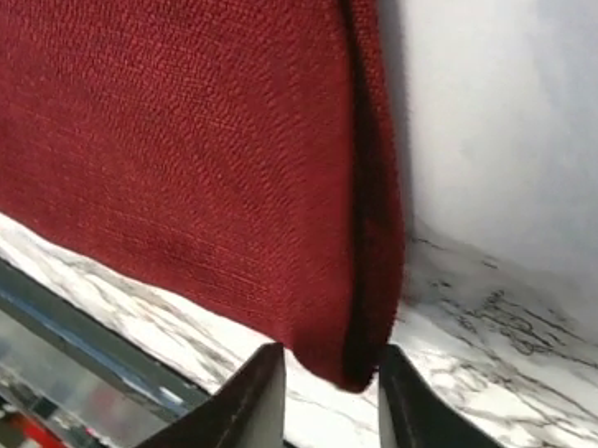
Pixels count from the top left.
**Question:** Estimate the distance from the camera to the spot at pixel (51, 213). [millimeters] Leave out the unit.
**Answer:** 198

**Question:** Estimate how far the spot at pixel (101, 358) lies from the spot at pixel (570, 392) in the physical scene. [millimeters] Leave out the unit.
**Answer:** 363

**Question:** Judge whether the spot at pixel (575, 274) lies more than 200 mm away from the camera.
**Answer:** no

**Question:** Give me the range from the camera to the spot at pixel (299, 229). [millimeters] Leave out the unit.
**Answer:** 134

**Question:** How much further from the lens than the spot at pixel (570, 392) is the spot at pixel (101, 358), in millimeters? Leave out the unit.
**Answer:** 303

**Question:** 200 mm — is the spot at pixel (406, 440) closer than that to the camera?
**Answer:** yes

